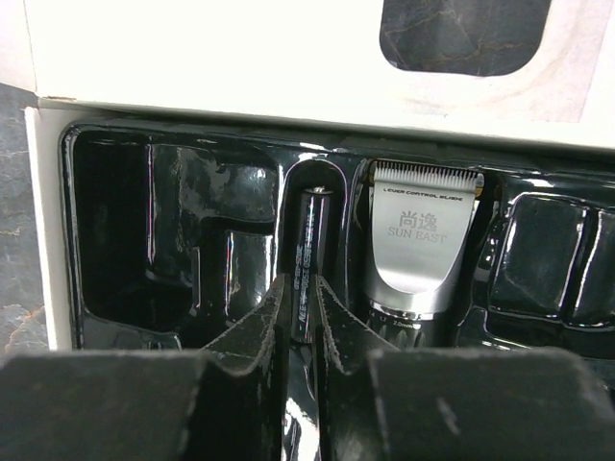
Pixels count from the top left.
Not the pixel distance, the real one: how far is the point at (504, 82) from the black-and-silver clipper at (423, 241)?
around 2.4 inches
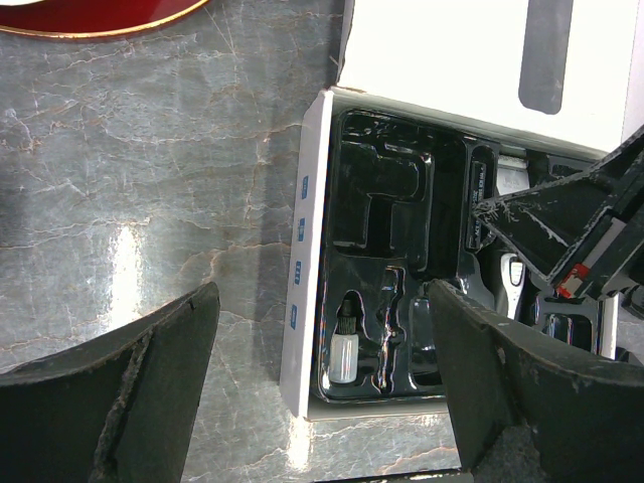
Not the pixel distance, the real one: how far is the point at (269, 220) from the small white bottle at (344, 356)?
around 4.4 inches
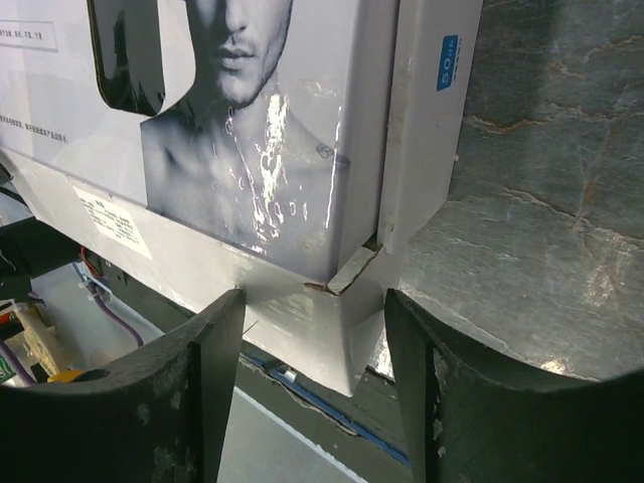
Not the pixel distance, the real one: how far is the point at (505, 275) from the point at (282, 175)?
around 4.7 inches
